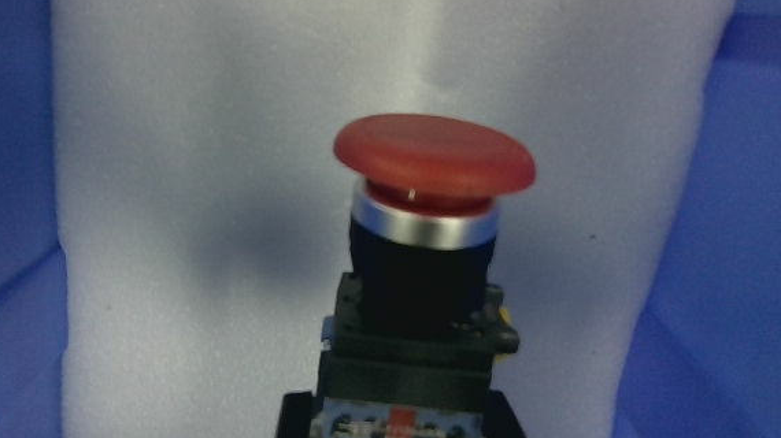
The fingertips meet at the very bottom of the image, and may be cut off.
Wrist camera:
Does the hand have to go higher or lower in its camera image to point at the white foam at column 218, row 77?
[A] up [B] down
A
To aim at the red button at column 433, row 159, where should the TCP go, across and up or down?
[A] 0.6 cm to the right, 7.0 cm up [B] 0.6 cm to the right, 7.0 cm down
A
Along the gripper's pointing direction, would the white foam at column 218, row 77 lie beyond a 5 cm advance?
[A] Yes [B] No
B
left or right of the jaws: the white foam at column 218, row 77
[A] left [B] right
A
